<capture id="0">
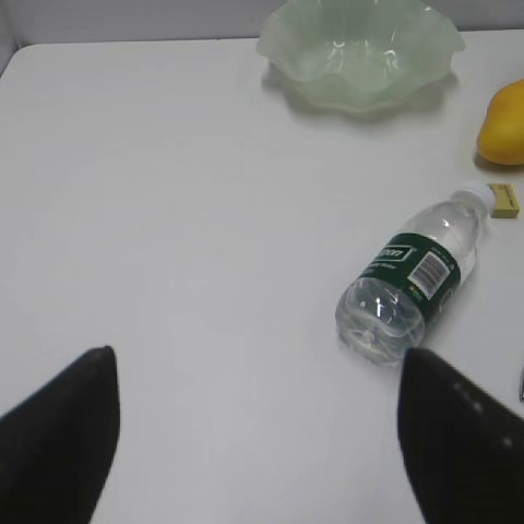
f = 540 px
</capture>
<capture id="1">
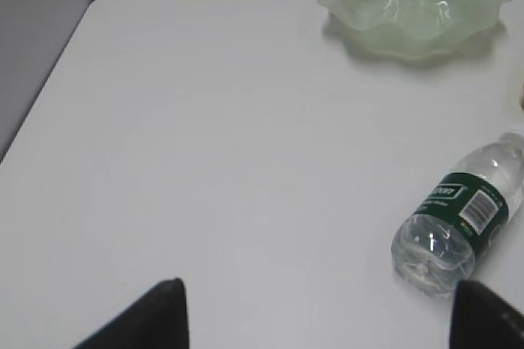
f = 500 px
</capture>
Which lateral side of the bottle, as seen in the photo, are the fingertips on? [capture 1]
Left.
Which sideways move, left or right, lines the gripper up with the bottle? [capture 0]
Right.
